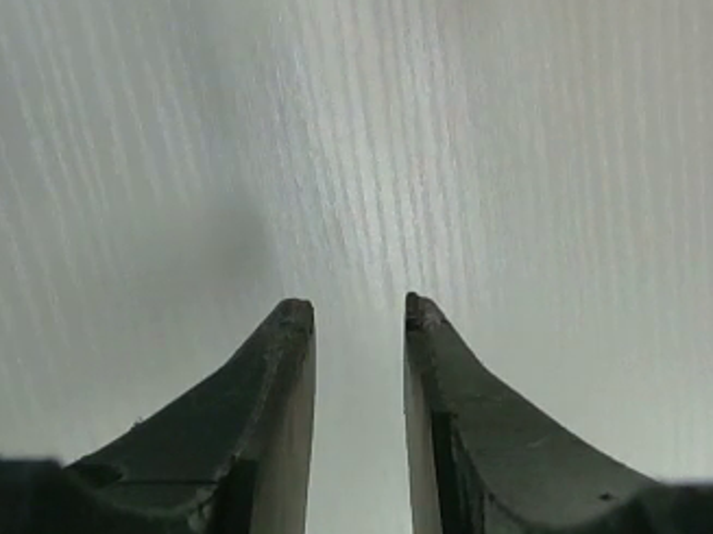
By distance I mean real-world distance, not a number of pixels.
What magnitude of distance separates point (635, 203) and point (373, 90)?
0.249 ft

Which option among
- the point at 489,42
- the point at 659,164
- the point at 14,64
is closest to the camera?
the point at 14,64

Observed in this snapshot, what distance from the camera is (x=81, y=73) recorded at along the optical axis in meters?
0.157

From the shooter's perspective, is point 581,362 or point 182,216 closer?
point 182,216

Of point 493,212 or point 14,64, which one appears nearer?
point 14,64

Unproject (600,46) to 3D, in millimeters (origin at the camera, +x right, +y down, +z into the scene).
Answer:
(57, -51, 195)

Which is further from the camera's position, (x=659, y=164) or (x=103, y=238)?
(x=659, y=164)

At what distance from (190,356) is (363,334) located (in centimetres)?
3.9

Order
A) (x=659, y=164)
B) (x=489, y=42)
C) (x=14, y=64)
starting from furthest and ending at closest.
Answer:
1. (x=659, y=164)
2. (x=489, y=42)
3. (x=14, y=64)

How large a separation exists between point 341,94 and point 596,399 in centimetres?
10.6

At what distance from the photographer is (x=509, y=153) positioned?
0.194 meters

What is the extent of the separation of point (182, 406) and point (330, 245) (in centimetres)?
9.2

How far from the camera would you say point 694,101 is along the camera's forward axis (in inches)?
8.22

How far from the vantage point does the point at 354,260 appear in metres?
0.187

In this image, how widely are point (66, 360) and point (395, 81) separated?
89mm

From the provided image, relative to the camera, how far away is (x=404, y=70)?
0.590 feet

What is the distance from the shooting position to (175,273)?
6.84 inches

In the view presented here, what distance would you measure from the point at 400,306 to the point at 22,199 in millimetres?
83

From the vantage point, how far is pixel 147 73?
0.161 meters

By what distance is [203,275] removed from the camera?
0.176 metres

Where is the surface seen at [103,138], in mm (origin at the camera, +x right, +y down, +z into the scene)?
(-49, -25, 162)

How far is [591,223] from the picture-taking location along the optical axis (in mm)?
207

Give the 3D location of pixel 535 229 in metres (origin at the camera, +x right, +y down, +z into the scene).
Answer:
(0.042, -0.009, 0.202)
